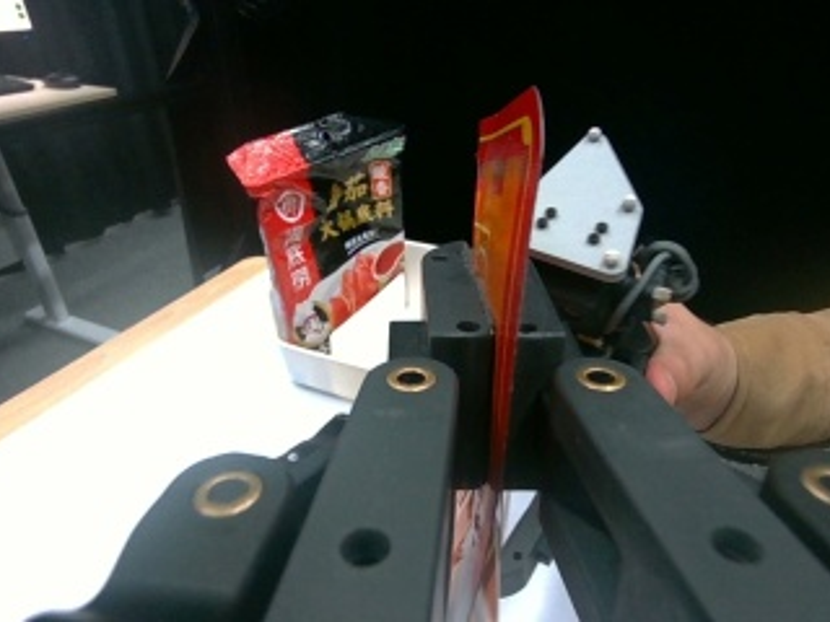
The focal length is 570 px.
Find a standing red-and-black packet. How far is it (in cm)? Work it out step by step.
Location: (320, 221)
Endpoints: (309, 123), (363, 304)
Size in pixels = sqrt((363 - 309)^2 + (304 - 123)^2) = 189 px
Actual size ≈ 15.8 cm
Distance = focal length * actual size / size in pixels = 570 * 15.8 / 189 = 47.7 cm
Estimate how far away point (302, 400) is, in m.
0.485
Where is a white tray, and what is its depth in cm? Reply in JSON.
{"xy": [333, 371], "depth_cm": 46.0}
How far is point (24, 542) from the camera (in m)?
0.364
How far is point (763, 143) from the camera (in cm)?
79.6
